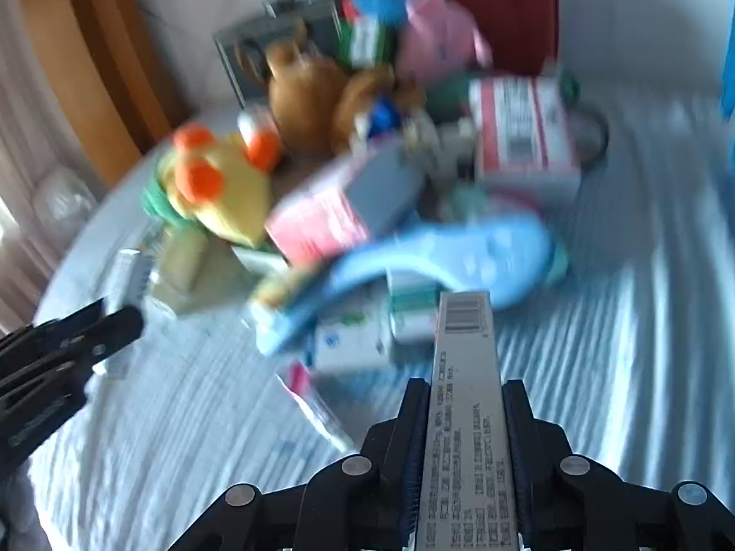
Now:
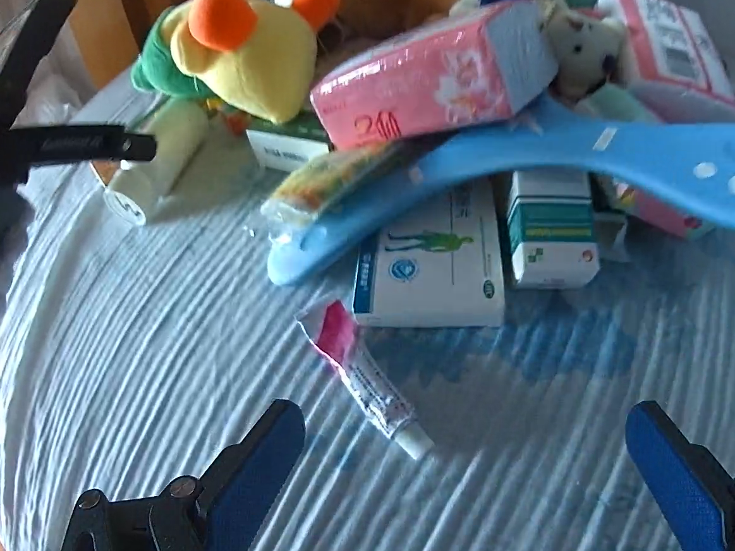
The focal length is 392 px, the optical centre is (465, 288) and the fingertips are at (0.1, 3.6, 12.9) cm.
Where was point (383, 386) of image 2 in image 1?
[324, 410]
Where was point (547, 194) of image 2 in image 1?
[406, 283]
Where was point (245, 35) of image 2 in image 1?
[217, 189]
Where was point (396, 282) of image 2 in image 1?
[328, 348]
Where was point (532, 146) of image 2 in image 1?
[392, 254]
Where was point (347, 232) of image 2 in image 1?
[298, 319]
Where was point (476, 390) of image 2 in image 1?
[378, 408]
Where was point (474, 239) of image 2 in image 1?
[373, 314]
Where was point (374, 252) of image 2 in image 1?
[315, 329]
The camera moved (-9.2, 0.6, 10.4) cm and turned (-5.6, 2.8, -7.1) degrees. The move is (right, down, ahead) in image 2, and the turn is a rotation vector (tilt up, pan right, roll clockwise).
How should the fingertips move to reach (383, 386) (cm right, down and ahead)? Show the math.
In image 1: (324, 410)
Lens distortion: too large to triangulate
Estimated depth: about 16.1 cm
Right of the camera: about -3.5 cm
Down from the camera: about 4.2 cm
Offset = (right, down, depth) - fingertips = (-3.5, 4.2, 16.1) - (0.1, 3.6, 12.9) = (-3.6, 0.6, 3.2) cm
Would closing now pinch that exact spot? no
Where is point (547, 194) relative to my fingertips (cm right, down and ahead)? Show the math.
In image 1: (406, 283)
Lens distortion: small
Corrected for the turn = (406, 283) rotated by (5.6, -2.8, 7.1) degrees = (389, 236)
Parallax in x = 389 - 547 = -158 px
Pixels from centre = 389 - 465 = -76 px
Depth = (focal length * move right - pixels from centre * move ahead) / parallax = (392 * (-9.2) - (-76) * 10.4) / (-158) = (-3606.4 - (-790.4)) / (-158) = -2816 / (-158) = 17.8 cm
Right of the camera: about 3.9 cm
Down from the camera: about -4.4 cm
Offset = (right, down, depth) - fingertips = (3.9, -4.4, 17.8) - (0.1, 3.6, 12.9) = (3.8, -8.0, 4.9) cm
Would closing now pinch that exact spot? no
